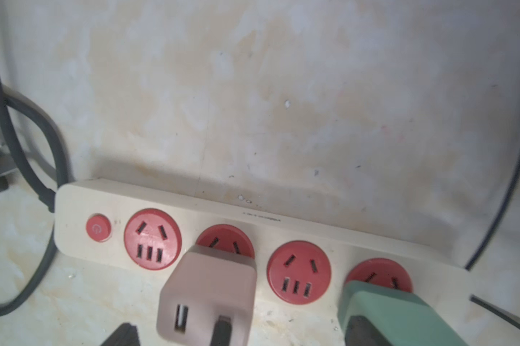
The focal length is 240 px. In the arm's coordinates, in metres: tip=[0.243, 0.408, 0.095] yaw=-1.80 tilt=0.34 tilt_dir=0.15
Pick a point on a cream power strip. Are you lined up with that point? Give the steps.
Cream power strip: pixel (262, 216)
Spot straight below the gripper: (234, 315)
Gap right in the image ≈ 0.012 m
Gap up in the image ≈ 0.025 m
Image right, in the arm's axes = (cos(yaw), sin(yaw)) = (cos(-1.80), sin(-1.80)) = (-0.227, -0.974)
Image up, in the arm's axes = (-sin(yaw), cos(yaw)) = (0.974, -0.227)
Move = gap right × image right + gap up × image up = 0.012 × (-0.227, -0.974) + 0.025 × (0.974, -0.227) = (0.022, -0.017) m
New position = tip + move = (0.243, 0.408) + (0.022, -0.017) = (0.265, 0.391) m
Length of the move = √(0.022² + (-0.017)²) = 0.028 m
Lined up (within 0.02 m)? 0.028 ≥ 0.02, so no
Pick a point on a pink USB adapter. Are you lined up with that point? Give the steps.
Pink USB adapter: pixel (207, 295)
Spot straight below the gripper: (234, 315)
Gap right in the image ≈ -0.012 m
Gap up in the image ≈ 0.006 m
Image right, in the arm's axes = (cos(yaw), sin(yaw)) = (cos(-1.80), sin(-1.80)) = (-0.227, -0.974)
Image up, in the arm's axes = (-sin(yaw), cos(yaw)) = (0.974, -0.227)
Move = gap right × image right + gap up × image up = -0.012 × (-0.227, -0.974) + 0.006 × (0.974, -0.227) = (0.009, 0.010) m
New position = tip + move = (0.243, 0.408) + (0.009, 0.010) = (0.252, 0.418) m
Length of the move = √(0.009² + 0.010²) = 0.013 m
Lined up (within 0.02 m)? 0.013 < 0.02, so yes
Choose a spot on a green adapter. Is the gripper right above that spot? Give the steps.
Green adapter: pixel (408, 318)
Spot straight below the gripper: (234, 315)
Gap right in the image ≈ 0.080 m
Gap up in the image ≈ -0.007 m
Image right, in the arm's axes = (cos(yaw), sin(yaw)) = (cos(-1.80), sin(-1.80)) = (-0.227, -0.974)
Image up, in the arm's axes = (-sin(yaw), cos(yaw)) = (0.974, -0.227)
Move = gap right × image right + gap up × image up = 0.080 × (-0.227, -0.974) + (-0.007) × (0.974, -0.227) = (-0.025, -0.076) m
New position = tip + move = (0.243, 0.408) + (-0.025, -0.076) = (0.218, 0.332) m
Length of the move = √((-0.025)² + (-0.076)²) = 0.080 m
Lined up (within 0.02 m)? 0.080 ≥ 0.02, so no
